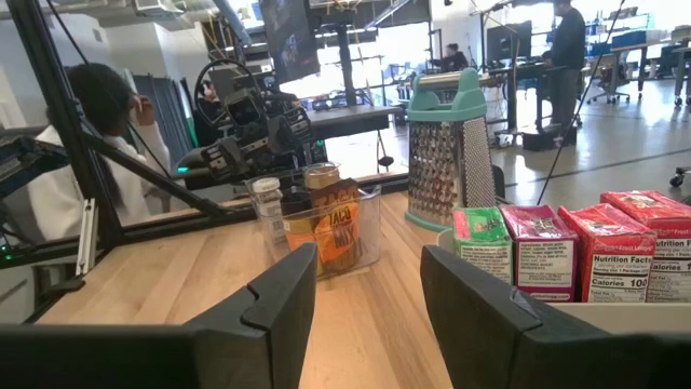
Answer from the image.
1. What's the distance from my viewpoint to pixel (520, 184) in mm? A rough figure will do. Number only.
3162
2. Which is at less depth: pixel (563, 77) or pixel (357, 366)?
pixel (357, 366)
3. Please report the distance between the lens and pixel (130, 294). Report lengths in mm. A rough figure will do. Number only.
521
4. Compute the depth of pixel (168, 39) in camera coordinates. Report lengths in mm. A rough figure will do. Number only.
4956
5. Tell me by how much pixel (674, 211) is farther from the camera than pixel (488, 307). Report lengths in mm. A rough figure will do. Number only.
191
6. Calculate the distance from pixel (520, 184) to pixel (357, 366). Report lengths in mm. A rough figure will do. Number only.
3267
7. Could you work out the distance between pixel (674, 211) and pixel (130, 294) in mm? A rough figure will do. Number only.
639
